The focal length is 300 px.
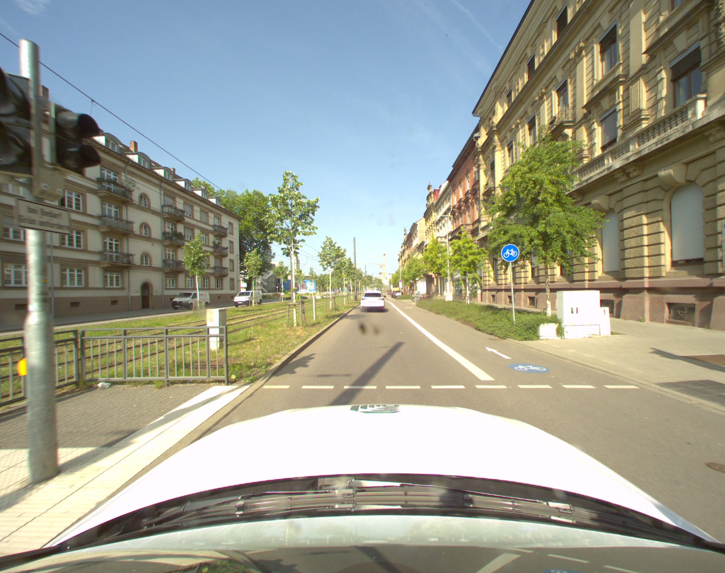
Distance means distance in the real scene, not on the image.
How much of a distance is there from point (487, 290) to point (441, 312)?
11.4m

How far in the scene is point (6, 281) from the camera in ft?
69.0

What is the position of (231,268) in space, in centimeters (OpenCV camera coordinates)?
(-2239, -296, 5225)

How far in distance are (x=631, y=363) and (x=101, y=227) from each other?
36588 millimetres

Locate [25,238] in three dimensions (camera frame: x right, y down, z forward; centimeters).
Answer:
(-2437, -343, 2256)

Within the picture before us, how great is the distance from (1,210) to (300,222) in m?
23.6

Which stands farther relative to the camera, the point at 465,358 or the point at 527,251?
the point at 527,251

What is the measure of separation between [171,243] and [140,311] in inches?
426

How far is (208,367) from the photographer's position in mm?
5925

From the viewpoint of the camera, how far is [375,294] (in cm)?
2131

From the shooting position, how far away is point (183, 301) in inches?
1290

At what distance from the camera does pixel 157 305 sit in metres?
34.5

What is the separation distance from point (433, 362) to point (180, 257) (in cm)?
4100

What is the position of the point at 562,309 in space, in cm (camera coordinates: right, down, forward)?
(644, 73, 944)

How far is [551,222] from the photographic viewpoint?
9.62 meters

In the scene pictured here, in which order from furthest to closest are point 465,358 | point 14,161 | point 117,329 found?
point 117,329, point 465,358, point 14,161

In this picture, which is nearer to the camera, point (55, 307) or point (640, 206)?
point (640, 206)

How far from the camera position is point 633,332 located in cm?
927

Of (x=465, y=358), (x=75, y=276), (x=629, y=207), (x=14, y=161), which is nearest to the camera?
(x=14, y=161)

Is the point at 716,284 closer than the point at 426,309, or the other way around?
the point at 716,284

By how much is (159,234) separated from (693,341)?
42.9 metres

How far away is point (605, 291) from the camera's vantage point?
13737 millimetres

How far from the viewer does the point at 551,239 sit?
9899 millimetres
